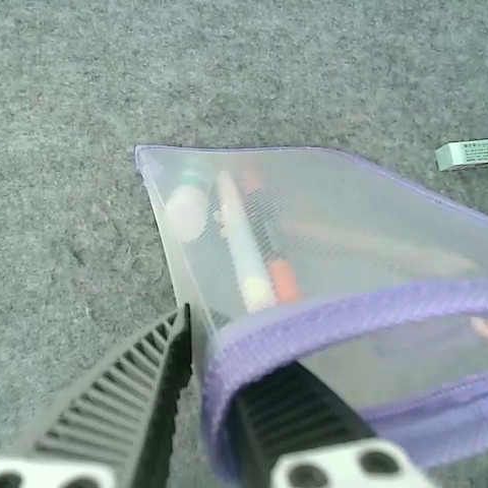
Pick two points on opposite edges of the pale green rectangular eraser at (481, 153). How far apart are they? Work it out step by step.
Physical size ≈ 1.7 cm
Edges: (479, 139), (483, 164)
Size in the image = √((483 - 479)² + (164 - 139)²) = 25 px
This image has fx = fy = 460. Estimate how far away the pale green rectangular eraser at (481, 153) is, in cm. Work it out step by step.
Distance from the camera = focal length × physical size / size in the image = 460 × 1.7 / 25 = 31.3 cm
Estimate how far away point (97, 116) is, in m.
0.285
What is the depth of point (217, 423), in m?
0.104
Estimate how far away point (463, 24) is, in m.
0.350
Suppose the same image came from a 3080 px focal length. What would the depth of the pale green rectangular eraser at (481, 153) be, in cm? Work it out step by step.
Distance from the camera = focal length × physical size / size in the image = 3080 × 1.7 / 25 = 209.4 cm
